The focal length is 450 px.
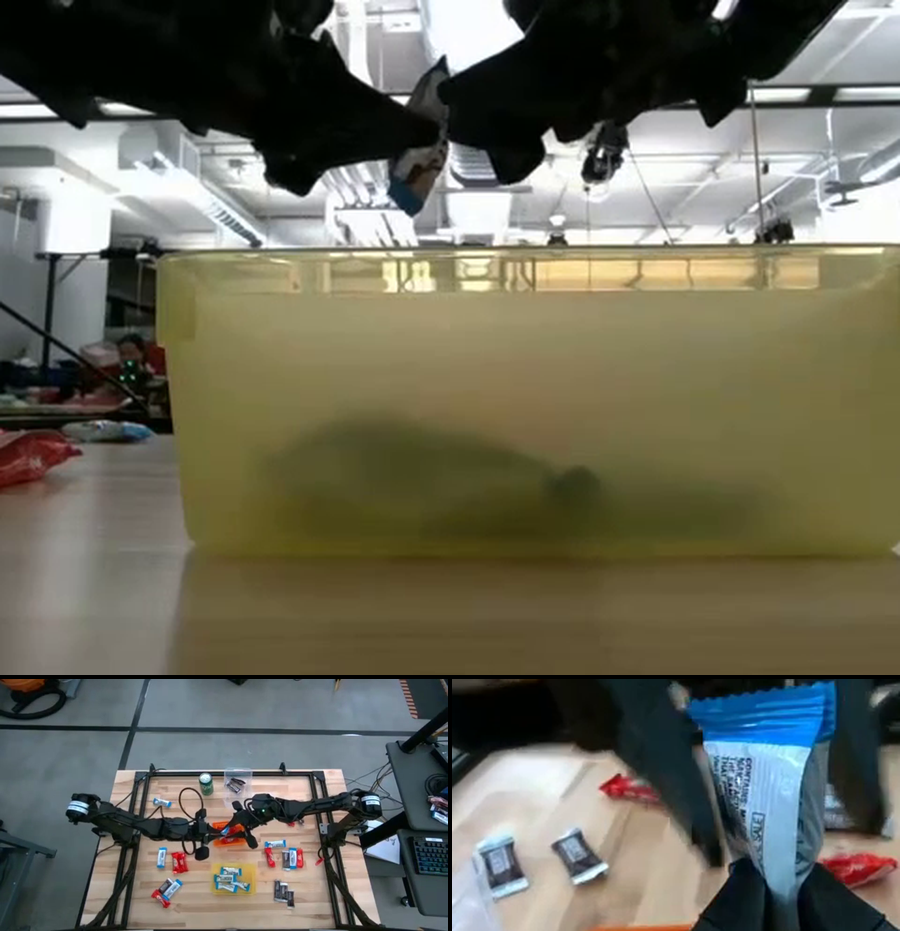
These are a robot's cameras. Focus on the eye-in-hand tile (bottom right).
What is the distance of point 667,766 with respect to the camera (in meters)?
0.103

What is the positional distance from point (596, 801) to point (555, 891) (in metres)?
0.136

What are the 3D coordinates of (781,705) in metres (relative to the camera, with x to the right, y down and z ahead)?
(0.023, -0.022, 0.094)

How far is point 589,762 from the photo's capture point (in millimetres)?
578

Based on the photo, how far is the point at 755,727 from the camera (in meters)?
0.097

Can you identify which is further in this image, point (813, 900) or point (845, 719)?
point (845, 719)

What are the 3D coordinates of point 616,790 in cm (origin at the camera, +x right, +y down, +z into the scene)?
(-6.2, -1.6, 49.9)

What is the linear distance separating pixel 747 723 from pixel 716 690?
2.73 inches

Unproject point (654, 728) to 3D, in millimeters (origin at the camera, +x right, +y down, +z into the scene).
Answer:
(-5, -18, 107)

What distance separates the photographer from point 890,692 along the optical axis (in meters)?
0.525

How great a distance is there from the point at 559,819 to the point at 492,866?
85 mm

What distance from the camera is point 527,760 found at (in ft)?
1.981

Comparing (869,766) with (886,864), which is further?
(886,864)

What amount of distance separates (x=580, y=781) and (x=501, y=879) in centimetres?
17.0

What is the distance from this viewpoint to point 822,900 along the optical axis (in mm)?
80

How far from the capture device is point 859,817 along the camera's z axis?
0.106 m

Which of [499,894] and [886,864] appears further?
[499,894]

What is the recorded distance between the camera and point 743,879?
93mm

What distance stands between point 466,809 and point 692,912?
30.4 centimetres

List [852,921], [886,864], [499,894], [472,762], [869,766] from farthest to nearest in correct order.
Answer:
[472,762], [499,894], [886,864], [869,766], [852,921]

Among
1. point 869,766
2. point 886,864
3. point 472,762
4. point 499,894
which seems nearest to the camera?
point 869,766

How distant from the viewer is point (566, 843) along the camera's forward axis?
0.430 m

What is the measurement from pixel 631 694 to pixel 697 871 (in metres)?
0.292
